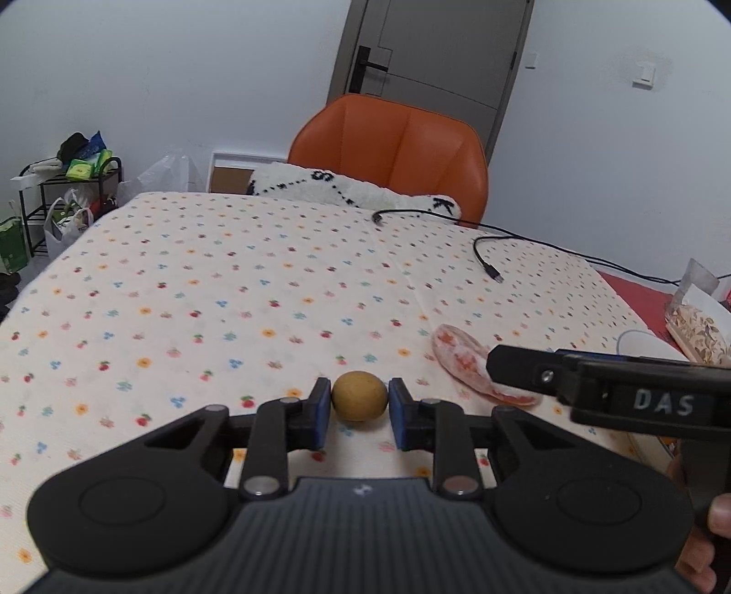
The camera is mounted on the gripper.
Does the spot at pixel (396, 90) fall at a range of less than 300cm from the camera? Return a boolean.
True
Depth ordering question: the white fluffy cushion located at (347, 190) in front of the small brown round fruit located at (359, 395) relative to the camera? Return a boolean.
False
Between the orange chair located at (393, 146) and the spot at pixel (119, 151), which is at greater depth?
spot at pixel (119, 151)
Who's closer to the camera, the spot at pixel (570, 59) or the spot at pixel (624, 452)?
spot at pixel (624, 452)
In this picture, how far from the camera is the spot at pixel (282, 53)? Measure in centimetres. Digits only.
117.1
